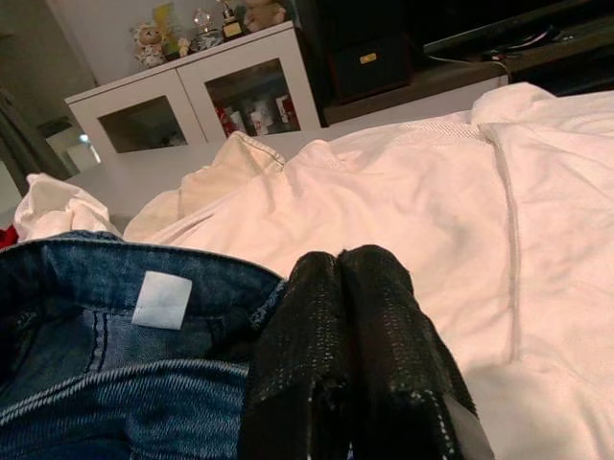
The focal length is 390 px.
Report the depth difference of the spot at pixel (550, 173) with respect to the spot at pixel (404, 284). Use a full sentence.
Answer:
The additional distance from the camera to the spot at pixel (550, 173), beyond the spot at pixel (404, 284), is 23.2 centimetres.
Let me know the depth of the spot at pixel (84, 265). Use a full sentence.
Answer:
In camera coordinates, the spot at pixel (84, 265) has a depth of 19.3 centimetres.
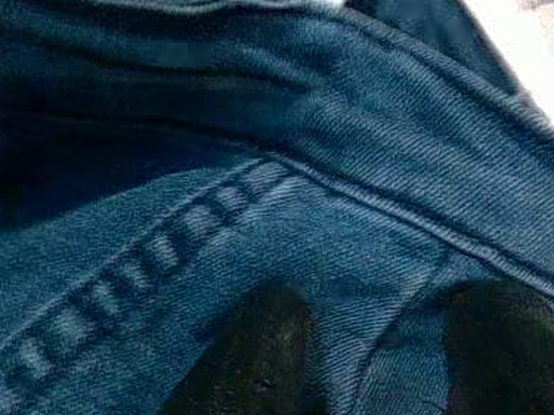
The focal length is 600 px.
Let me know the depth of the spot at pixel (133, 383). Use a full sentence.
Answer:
In camera coordinates, the spot at pixel (133, 383) has a depth of 10.1 centimetres.
